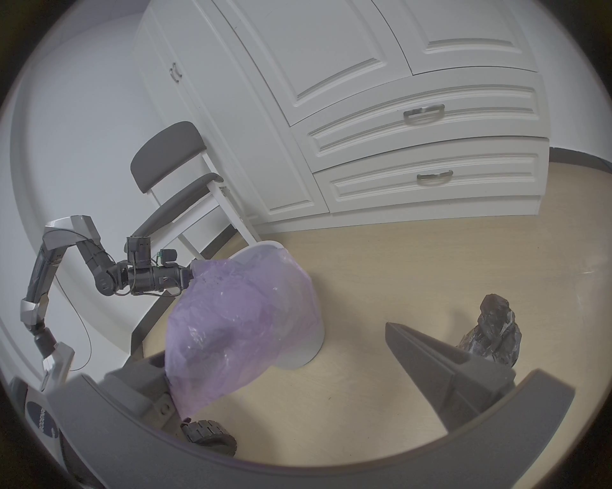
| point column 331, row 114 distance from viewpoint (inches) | 15.9 |
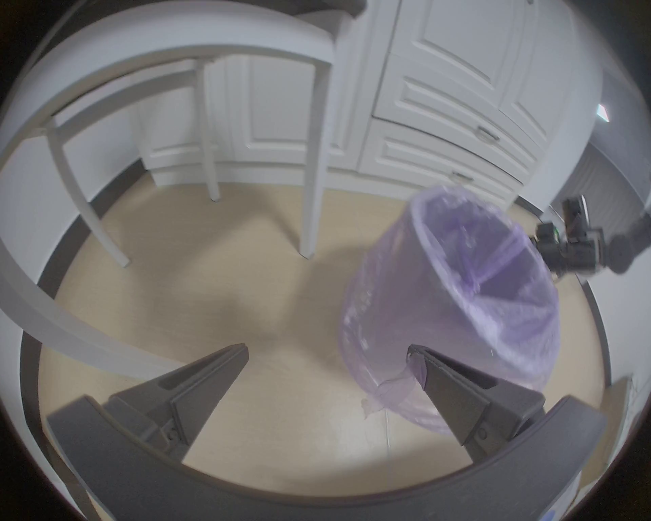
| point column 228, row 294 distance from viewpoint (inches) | 12.6 |
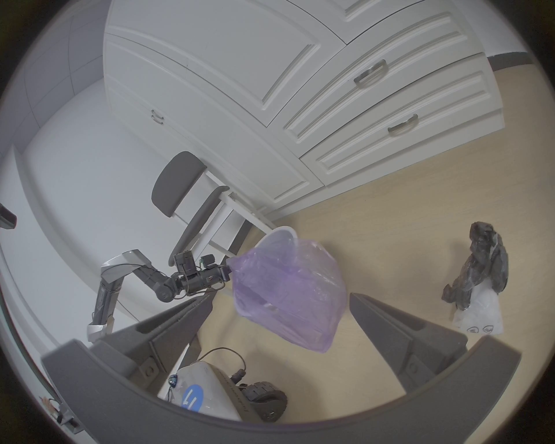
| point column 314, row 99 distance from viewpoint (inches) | 15.1 |
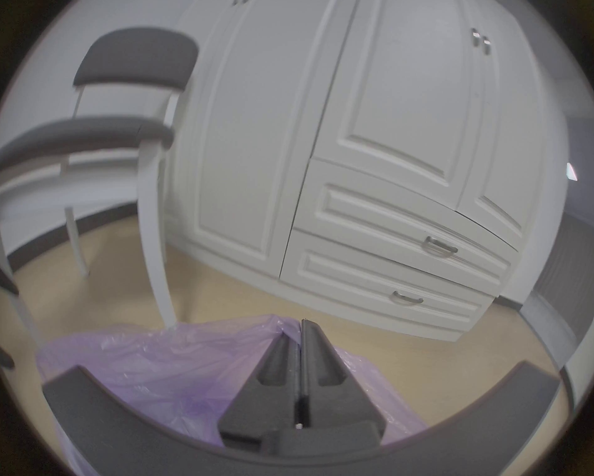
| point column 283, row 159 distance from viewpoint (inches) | 15.0 |
